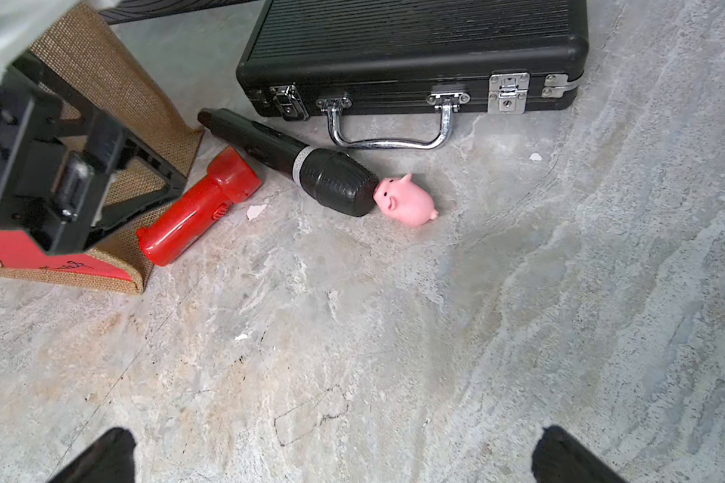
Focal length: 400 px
### Are the gripper fingertips closer than 880 millimetres to the black case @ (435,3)? Return a boolean.
True

### Are the gripper fingertips closer than 550 millimetres to the tiny pink pig? Return a boolean.
True

